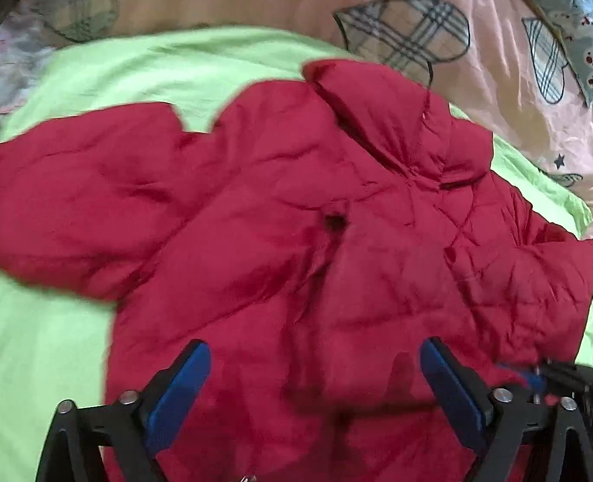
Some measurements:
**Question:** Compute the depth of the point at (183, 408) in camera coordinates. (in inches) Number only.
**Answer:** 3.0

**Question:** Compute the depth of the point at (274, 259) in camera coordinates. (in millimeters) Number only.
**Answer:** 159

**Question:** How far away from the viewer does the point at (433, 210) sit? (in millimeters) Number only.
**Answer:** 245

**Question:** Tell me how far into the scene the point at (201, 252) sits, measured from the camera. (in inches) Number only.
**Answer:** 5.8

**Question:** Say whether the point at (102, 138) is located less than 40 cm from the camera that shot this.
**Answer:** Yes.

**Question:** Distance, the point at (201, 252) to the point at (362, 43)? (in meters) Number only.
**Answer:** 0.289

